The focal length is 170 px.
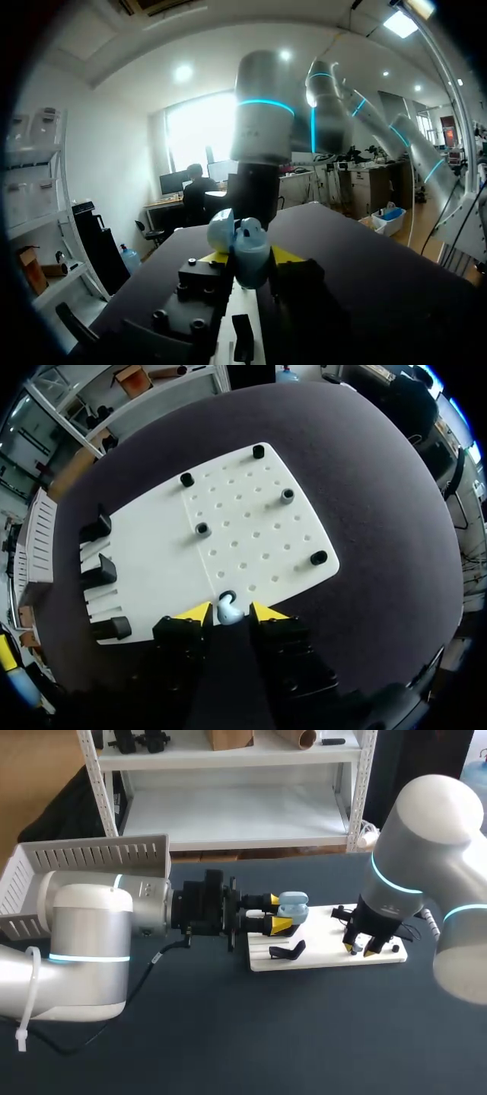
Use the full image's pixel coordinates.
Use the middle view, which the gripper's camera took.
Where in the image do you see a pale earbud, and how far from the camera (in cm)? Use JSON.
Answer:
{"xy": [228, 612], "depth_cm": 9.9}

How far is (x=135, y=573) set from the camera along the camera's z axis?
5.70 inches

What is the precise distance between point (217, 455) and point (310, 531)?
0.440ft

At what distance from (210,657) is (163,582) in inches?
3.24

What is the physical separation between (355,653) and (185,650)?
0.164m

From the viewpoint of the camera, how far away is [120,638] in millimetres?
100

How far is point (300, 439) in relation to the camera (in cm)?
17.2

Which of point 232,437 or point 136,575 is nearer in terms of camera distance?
point 136,575

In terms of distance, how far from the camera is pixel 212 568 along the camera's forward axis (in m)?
0.140

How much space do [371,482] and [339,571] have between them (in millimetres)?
128

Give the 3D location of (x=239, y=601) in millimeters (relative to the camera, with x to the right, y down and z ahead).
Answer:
(-3, 44, 133)

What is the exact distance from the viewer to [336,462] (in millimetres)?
162

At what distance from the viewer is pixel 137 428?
1082mm

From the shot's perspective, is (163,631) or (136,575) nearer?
(163,631)

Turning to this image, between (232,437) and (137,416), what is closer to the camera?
(232,437)

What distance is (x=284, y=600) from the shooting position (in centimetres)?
13.6

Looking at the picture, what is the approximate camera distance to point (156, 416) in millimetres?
1086

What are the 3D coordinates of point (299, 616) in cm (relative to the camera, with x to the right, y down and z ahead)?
(4.9, 6.0, 13.2)
